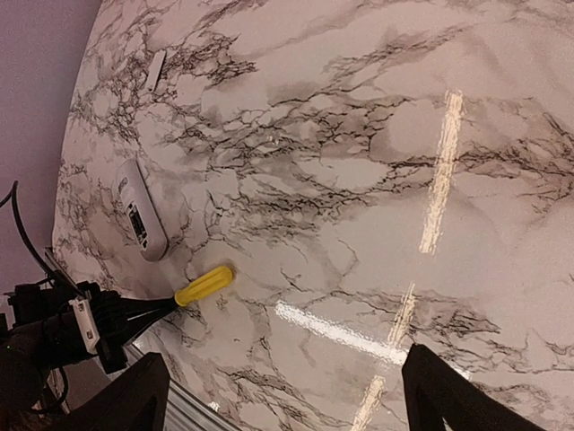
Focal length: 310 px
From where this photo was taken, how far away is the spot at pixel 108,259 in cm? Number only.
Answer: 43.4
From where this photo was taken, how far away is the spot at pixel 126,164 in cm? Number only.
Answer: 37.7
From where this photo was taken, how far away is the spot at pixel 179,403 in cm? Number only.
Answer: 34.8
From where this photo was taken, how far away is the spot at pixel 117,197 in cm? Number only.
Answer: 41.9
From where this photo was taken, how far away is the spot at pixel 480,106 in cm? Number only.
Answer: 18.0
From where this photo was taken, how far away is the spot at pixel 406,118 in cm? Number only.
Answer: 21.0
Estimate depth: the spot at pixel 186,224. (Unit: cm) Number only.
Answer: 33.2
